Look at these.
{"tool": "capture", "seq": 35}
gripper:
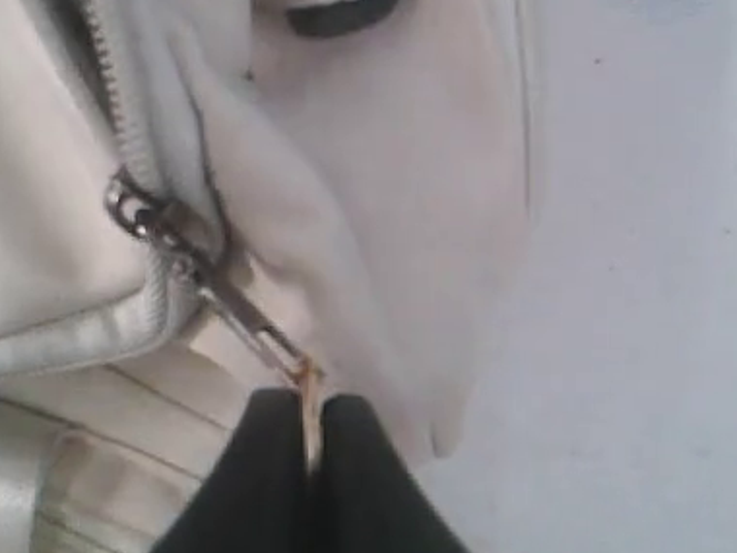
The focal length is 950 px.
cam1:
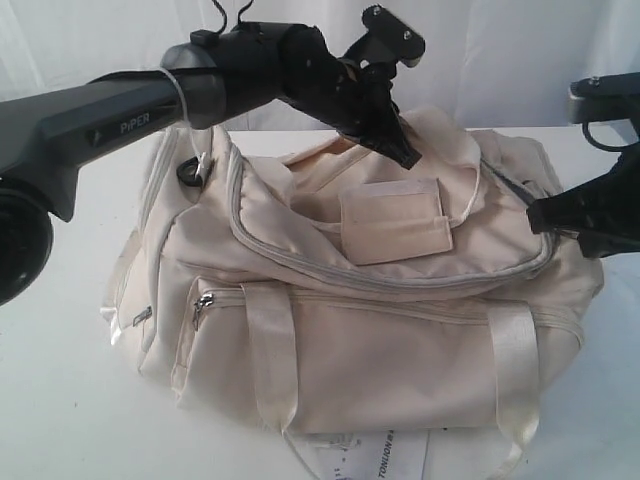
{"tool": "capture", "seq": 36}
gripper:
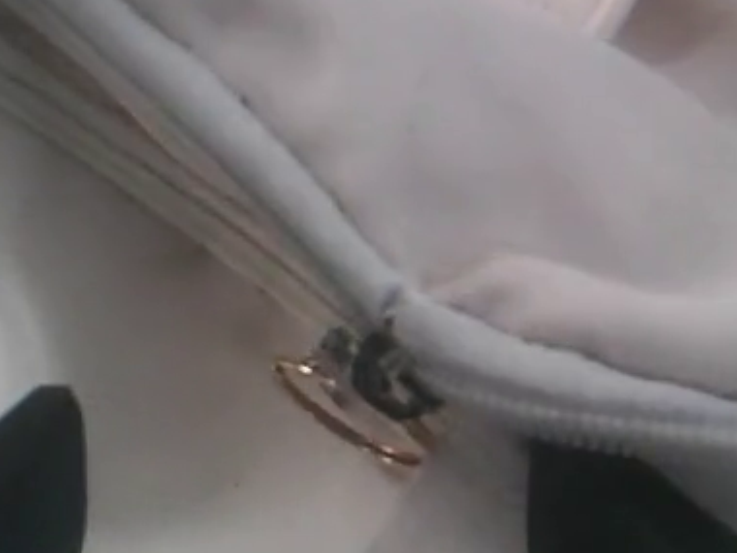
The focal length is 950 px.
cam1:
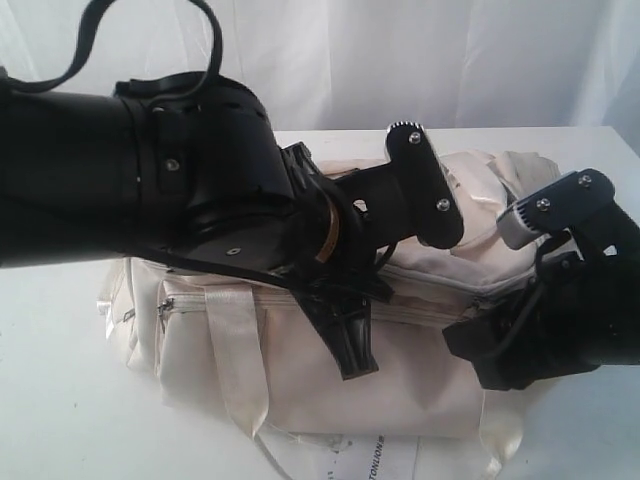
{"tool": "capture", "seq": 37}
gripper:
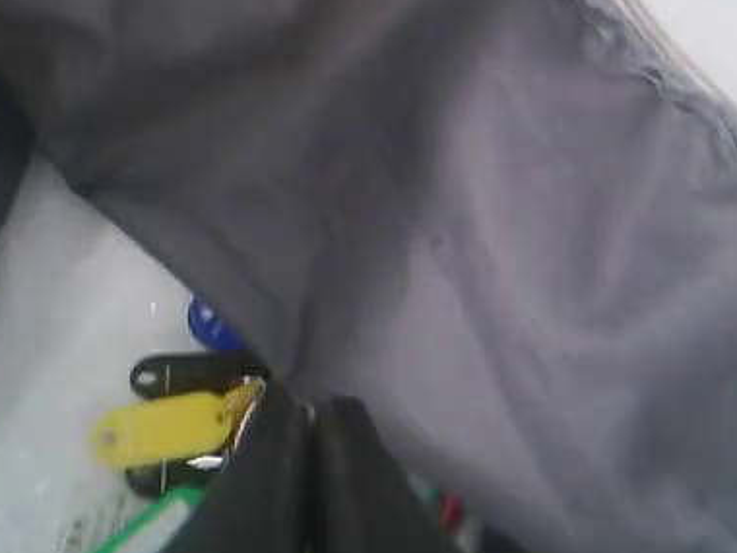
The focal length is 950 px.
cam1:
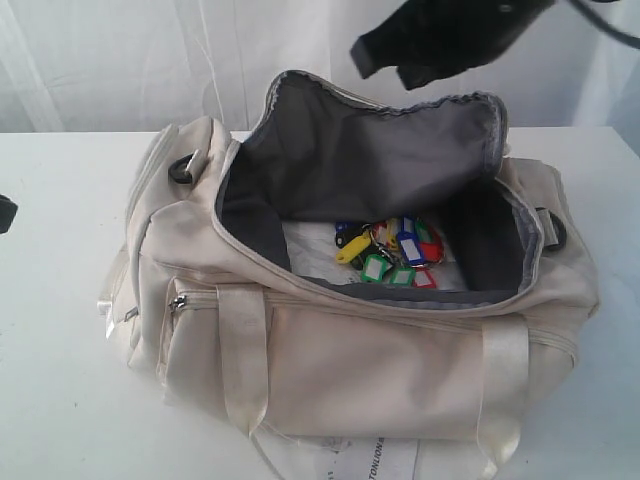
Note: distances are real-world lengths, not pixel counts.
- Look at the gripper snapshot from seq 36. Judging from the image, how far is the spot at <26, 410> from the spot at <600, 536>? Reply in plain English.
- Close to 6 centimetres.
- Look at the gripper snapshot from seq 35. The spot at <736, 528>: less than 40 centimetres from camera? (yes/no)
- yes
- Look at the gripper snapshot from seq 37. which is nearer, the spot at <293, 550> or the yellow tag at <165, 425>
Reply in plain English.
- The spot at <293, 550> is the nearer one.
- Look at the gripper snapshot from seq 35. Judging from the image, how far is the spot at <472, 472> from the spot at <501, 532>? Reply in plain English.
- I'd say 2 centimetres.
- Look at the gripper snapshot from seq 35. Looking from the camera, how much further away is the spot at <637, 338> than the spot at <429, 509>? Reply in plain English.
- The gap is 21 centimetres.
